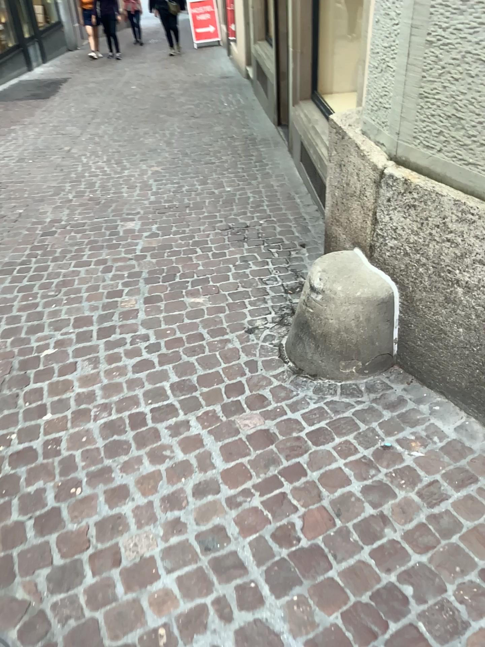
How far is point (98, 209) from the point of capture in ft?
13.0

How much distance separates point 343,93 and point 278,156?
762 mm

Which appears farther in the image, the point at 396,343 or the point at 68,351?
the point at 68,351

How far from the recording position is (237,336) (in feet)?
7.91

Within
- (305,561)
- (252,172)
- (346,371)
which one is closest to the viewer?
(305,561)

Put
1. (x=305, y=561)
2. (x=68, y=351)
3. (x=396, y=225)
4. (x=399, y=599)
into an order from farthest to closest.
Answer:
(x=68, y=351) > (x=396, y=225) > (x=305, y=561) > (x=399, y=599)

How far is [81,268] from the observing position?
3.16m

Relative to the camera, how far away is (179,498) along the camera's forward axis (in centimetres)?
168

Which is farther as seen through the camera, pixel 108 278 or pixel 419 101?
pixel 108 278

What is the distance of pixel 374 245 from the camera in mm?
2066

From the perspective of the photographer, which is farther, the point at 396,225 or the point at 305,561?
the point at 396,225

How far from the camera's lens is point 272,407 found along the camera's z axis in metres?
1.99

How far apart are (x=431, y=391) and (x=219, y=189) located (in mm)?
2635

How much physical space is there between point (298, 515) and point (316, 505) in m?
0.06

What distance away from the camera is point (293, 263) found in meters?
2.97

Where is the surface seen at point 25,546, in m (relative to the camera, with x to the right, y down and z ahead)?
(-0.64, 0.68, 1.59)

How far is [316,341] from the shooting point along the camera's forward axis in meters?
2.08

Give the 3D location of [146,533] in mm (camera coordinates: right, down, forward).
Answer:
(-280, 640, 1584)

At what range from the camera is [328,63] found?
14.0 feet

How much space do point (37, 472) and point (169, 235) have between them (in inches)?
76.8

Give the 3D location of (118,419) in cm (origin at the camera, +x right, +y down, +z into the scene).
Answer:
(-46, 39, 202)

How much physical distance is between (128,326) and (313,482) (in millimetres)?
1269

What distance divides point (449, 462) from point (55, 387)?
1.54m
